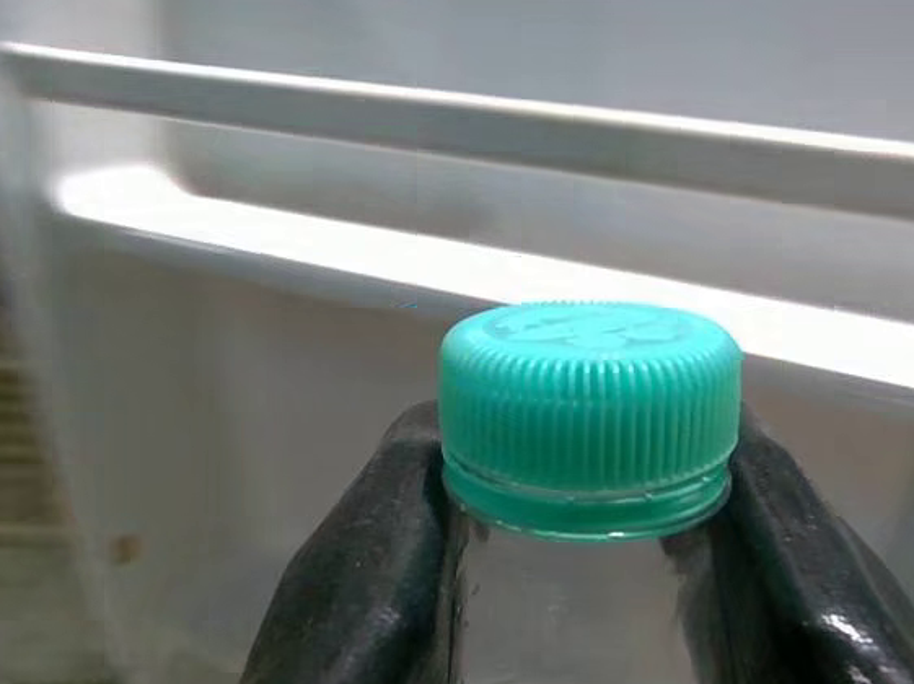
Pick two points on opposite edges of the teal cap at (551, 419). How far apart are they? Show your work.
Real size ≈ 3.2 cm
Edge pixels: (439, 416), (739, 426)
Size in the image = √((739 - 439)² + (426 - 416)²) = 300 px
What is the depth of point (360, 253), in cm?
20.4
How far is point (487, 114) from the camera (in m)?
0.169
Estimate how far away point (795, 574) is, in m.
0.060
